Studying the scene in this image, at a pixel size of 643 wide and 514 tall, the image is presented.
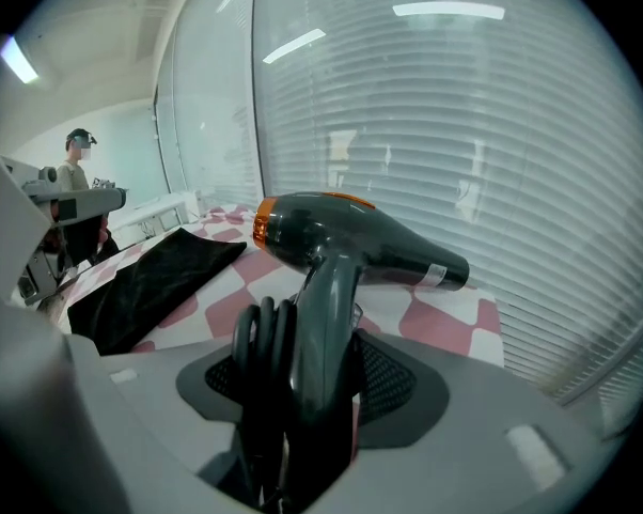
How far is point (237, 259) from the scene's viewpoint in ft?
0.886

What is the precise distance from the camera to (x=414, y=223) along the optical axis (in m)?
0.245

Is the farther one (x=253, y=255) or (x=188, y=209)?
(x=188, y=209)

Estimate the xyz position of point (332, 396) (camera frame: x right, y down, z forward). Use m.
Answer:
(0.007, 0.078, 0.074)

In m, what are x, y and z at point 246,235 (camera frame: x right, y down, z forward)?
(-0.175, -0.049, 0.352)

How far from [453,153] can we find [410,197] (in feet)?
0.298

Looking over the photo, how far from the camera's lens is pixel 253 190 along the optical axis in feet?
1.476

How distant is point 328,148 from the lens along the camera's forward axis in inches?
10.63

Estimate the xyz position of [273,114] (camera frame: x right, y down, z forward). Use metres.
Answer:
(-0.107, -0.329, 0.290)

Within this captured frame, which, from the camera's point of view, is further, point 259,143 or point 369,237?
point 259,143

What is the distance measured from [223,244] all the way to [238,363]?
294 mm

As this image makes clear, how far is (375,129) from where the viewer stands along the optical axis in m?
0.209

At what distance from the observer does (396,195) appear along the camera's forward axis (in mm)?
242

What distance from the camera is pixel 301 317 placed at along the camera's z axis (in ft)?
0.309

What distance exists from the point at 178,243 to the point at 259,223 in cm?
31.7

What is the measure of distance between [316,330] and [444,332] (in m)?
0.152

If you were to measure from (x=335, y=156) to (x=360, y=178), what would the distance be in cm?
6.4

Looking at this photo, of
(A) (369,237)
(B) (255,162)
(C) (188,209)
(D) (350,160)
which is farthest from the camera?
(C) (188,209)

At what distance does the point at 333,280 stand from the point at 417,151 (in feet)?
0.760

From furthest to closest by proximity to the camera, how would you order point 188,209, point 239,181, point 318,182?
point 188,209, point 239,181, point 318,182

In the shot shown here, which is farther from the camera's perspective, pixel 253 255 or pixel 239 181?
pixel 239 181

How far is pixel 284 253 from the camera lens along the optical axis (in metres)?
0.129

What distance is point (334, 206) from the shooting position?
0.395 ft
